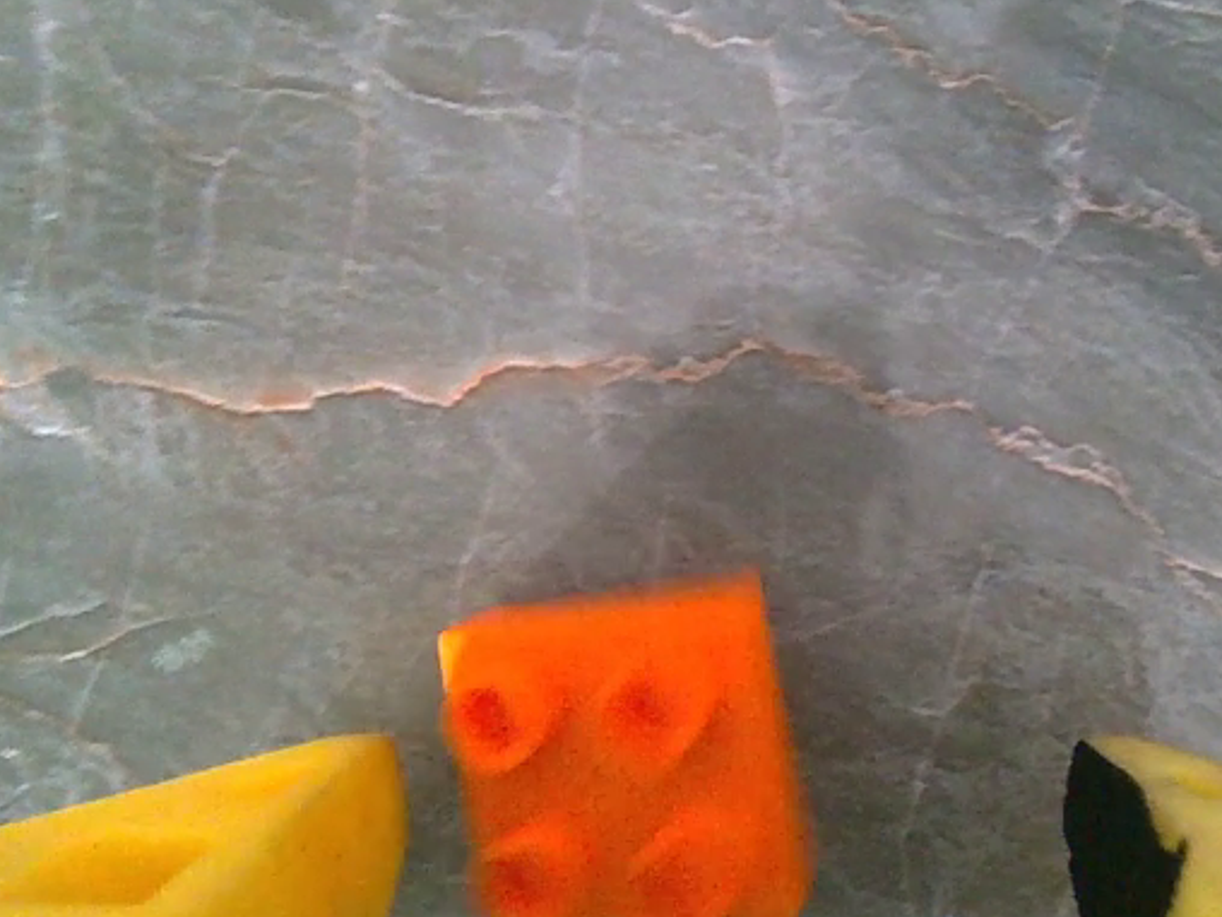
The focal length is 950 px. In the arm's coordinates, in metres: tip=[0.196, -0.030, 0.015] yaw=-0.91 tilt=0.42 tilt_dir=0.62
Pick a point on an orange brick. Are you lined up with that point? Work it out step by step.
Orange brick: pixel (617, 737)
Where the gripper would land: (722, 790)
Error right in the image ≈ -0.009 m
Error up in the image ≈ 0.007 m
Image right, in the arm's axes = (cos(yaw), sin(yaw)) = (cos(-0.91), sin(-0.91)) = (0.614, -0.790)
Image up, in the arm's axes = (-sin(yaw), cos(yaw)) = (0.790, 0.614)
Move = error right · image right + error up · image up = -0.009 · (0.614, -0.790) + 0.007 · (0.790, 0.614) = (0.000, 0.011) m
Target = tip + move = (0.196, -0.030) + (0.000, 0.011) = (0.196, -0.019) m
Length of the move = √(0.000² + 0.011²) = 0.011 m
Lined up (within 0.02 m)? 0.011 < 0.02, so yes
